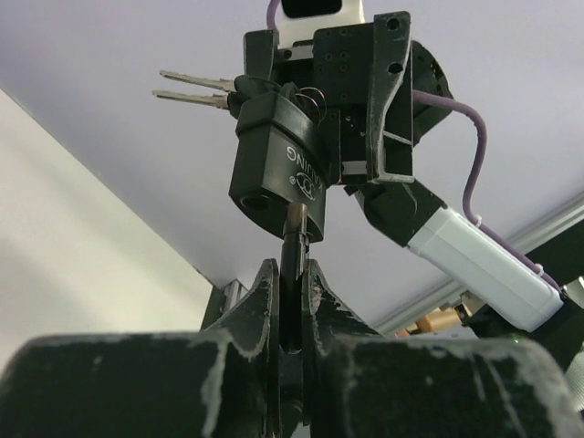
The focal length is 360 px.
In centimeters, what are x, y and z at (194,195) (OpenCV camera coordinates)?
(-19.0, -4.1, 65.7)

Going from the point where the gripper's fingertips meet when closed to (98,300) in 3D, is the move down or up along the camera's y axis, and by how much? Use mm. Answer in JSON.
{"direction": "down", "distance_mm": 78}

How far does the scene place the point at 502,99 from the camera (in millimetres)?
610

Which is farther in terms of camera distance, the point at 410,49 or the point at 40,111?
the point at 40,111

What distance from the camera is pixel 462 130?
2.068ft

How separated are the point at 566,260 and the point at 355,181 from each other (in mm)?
869

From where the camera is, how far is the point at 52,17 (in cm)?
53.4

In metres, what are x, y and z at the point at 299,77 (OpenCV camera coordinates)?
(0.001, -0.096, 0.241)

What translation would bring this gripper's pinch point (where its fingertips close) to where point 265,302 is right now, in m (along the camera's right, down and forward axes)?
(-0.006, 0.003, -0.053)

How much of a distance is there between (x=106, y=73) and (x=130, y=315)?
38.8cm

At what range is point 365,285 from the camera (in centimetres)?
75.7

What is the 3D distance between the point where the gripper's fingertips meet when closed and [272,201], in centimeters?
3.0

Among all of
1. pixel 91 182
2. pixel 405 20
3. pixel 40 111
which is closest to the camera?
pixel 405 20

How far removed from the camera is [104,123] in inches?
23.55

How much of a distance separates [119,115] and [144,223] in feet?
0.612

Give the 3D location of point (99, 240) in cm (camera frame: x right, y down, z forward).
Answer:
(-26.7, 3.0, 47.6)

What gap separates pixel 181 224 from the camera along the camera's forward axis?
0.678m

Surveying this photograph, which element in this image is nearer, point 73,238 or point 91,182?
point 73,238

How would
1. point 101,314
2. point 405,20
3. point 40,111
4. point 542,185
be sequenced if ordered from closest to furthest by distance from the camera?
1. point 405,20
2. point 101,314
3. point 40,111
4. point 542,185

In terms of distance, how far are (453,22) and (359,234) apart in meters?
0.393

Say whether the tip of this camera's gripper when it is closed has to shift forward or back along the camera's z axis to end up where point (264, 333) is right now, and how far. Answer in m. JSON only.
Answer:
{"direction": "back", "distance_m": 0.074}

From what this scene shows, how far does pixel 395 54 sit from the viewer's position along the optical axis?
0.656 ft

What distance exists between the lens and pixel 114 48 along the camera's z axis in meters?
0.554

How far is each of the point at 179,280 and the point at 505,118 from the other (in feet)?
2.050

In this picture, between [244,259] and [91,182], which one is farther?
[244,259]

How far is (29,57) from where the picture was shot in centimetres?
55.4

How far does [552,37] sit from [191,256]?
739mm
